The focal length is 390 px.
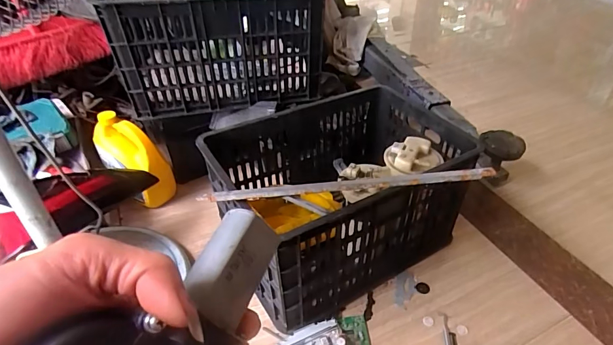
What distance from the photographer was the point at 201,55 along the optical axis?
0.89 m

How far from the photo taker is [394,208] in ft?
2.27

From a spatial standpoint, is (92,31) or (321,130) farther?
(92,31)

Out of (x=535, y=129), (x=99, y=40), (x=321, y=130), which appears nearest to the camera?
(x=321, y=130)

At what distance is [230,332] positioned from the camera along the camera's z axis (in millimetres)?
204

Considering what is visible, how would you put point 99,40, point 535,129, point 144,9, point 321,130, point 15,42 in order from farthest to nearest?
1. point 535,129
2. point 99,40
3. point 15,42
4. point 321,130
5. point 144,9

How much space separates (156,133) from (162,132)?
0.04 m

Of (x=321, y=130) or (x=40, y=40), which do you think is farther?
(x=40, y=40)

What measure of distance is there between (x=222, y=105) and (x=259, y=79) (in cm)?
11.3

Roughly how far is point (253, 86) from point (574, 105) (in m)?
1.24

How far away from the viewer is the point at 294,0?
0.83m

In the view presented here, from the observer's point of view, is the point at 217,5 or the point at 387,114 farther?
the point at 387,114

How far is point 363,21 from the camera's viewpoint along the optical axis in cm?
170.2

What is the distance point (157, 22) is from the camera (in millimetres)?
816

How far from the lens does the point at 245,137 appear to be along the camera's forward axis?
0.87 meters

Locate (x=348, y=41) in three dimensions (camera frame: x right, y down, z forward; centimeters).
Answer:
(18.9, -57.3, 171.2)

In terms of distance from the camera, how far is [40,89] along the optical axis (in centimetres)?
125.9

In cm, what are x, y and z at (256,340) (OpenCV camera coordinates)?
(-9.4, 32.1, 73.4)

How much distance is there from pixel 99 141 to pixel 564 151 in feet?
4.52

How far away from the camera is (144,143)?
0.97 metres

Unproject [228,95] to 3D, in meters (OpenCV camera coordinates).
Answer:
(-0.192, -0.191, 1.002)

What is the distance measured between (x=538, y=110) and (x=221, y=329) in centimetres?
157.9

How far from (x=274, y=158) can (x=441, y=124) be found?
40.1 centimetres
